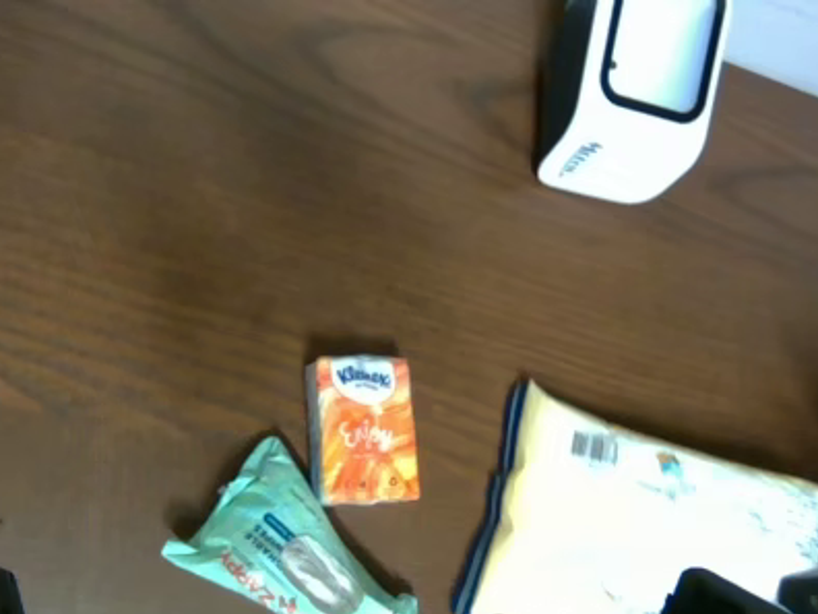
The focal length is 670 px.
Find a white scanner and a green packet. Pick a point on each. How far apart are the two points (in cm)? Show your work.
White scanner: pixel (628, 75), depth ≈ 38.2 cm
Green packet: pixel (265, 548), depth ≈ 30.7 cm
Gap in the image plane ≈ 32.1 cm
Depth gap = 38.2 - 30.7 = 7.5 cm
Total distance = √(gap in the image plane² + depth gap²) = √(32.1² + 7.5²) = 33.0 cm
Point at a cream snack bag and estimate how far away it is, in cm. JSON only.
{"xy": [618, 509], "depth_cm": 38.1}
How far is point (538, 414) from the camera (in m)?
0.392
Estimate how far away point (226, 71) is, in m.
0.388
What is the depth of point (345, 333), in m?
0.378
